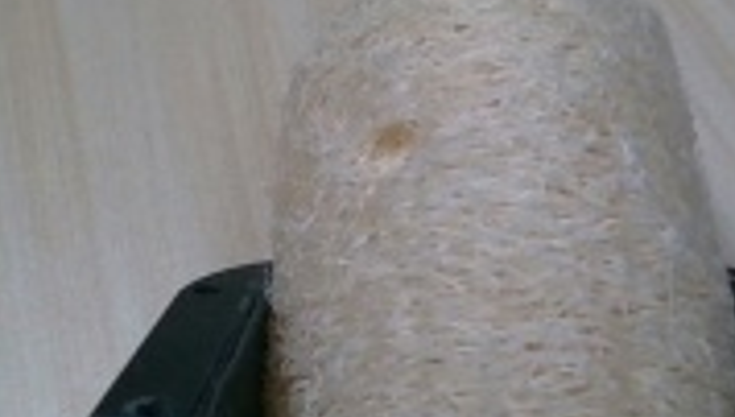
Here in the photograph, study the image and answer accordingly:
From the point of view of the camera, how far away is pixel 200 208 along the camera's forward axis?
151 millimetres

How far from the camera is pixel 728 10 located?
0.524 ft

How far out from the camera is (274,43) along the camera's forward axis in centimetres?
16.8

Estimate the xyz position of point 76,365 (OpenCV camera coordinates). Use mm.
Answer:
(-45, 24, 139)

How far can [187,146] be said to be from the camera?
0.158 meters

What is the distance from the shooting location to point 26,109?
0.166 m

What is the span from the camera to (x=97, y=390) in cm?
13.6

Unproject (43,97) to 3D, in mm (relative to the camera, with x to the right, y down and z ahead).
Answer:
(-59, -20, 168)

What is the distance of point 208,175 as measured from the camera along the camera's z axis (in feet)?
0.507

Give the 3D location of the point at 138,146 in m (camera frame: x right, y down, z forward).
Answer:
(-0.040, -0.011, 0.159)

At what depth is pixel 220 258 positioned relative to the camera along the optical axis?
14.6 centimetres

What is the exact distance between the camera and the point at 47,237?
0.152 m
